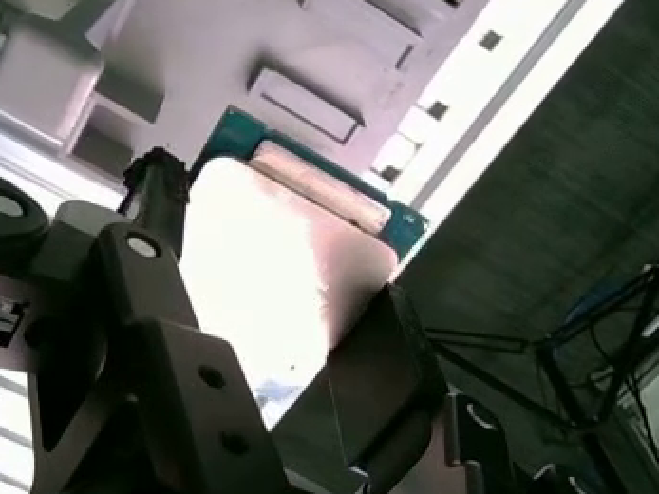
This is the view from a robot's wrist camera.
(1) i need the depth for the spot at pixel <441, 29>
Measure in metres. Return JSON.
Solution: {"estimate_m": 0.366}
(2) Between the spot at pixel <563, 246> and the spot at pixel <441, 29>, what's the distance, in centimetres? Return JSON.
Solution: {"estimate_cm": 111.2}
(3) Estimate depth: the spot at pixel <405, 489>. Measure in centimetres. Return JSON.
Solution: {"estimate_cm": 11.8}
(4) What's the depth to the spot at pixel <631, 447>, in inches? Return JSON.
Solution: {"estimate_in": 46.1}
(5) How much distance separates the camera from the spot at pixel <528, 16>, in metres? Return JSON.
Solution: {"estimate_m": 0.376}
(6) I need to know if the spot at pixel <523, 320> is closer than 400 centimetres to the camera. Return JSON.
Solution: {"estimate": true}
